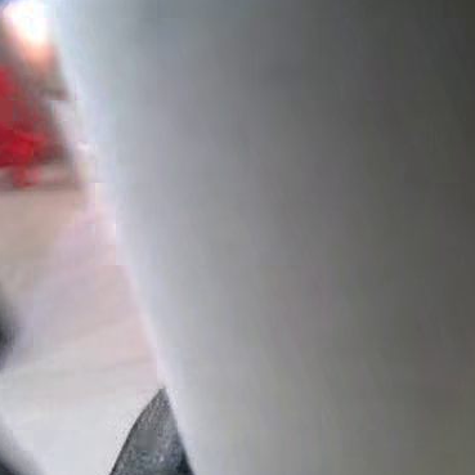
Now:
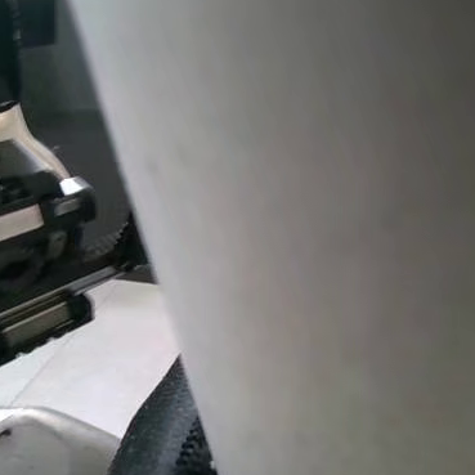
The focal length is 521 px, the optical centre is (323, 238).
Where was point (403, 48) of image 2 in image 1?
out of view
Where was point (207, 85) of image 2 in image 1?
out of view
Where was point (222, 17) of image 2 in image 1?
out of view
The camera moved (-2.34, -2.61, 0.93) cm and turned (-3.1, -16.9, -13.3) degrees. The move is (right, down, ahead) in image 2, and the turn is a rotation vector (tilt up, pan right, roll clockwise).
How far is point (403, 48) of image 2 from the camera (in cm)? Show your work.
Match in image 1: out of view, so can't triangulate
Estimated depth ≈ 4.1 cm
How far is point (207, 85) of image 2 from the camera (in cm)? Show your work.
Match in image 1: out of view, so can't triangulate
Estimated depth ≈ 4.5 cm
